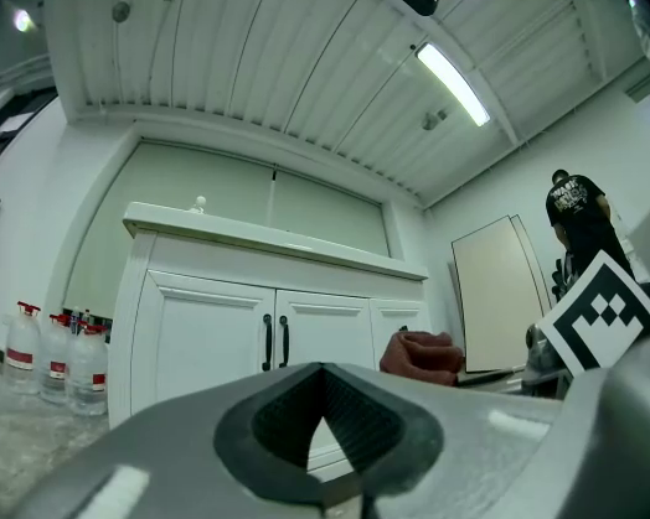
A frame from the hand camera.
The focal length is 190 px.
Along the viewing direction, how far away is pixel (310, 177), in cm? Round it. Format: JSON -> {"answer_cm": 244}
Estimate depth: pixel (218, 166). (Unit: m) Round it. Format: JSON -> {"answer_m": 1.85}
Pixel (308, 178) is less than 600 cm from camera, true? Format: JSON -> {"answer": true}
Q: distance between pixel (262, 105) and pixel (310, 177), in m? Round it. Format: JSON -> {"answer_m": 1.08}
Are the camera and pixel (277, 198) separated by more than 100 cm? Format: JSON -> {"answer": true}
